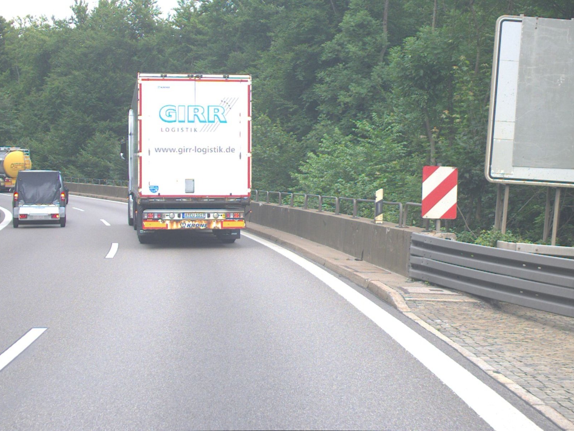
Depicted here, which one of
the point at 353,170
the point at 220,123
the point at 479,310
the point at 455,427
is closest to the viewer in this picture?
the point at 455,427

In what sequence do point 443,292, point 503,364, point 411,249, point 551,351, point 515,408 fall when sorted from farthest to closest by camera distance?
point 411,249 → point 443,292 → point 551,351 → point 503,364 → point 515,408

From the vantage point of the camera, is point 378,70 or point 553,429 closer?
point 553,429

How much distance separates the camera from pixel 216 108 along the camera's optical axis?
88.1ft

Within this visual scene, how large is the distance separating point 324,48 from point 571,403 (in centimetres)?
5715

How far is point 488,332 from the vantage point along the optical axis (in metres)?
13.0

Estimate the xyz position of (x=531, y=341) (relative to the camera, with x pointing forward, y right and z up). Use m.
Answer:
(12.62, 2.50, -1.28)

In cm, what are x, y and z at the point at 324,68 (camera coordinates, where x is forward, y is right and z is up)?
(7067, 216, 841)

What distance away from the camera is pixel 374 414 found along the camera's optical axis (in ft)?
27.2

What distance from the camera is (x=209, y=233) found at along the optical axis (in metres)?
28.8

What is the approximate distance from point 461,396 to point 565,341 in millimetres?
4106

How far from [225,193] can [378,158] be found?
27.0m

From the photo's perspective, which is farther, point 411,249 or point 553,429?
point 411,249

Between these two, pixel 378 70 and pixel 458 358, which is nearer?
pixel 458 358

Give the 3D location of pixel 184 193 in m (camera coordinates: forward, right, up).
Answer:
(26.82, -2.24, 0.49)

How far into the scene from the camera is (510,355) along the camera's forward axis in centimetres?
1146

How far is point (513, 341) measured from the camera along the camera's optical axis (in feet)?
41.2

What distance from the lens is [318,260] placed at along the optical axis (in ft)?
79.1

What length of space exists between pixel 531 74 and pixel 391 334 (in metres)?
7.39

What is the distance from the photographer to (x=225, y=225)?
2717 cm

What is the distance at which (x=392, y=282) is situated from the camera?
17444 mm

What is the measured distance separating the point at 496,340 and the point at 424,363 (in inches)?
80.5

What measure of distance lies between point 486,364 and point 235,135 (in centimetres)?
1659
